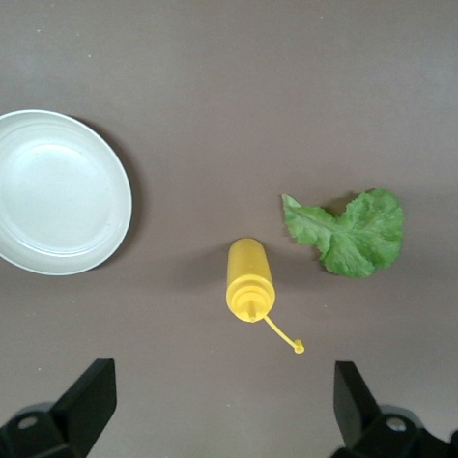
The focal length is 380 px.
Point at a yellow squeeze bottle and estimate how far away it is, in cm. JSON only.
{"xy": [248, 278], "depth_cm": 36.2}
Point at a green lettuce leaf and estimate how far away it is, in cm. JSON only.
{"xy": [351, 232], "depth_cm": 47.9}
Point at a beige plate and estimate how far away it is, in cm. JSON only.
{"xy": [44, 190], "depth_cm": 45.4}
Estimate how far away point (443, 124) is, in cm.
45.5
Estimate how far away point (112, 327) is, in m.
0.52
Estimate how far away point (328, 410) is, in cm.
56.8
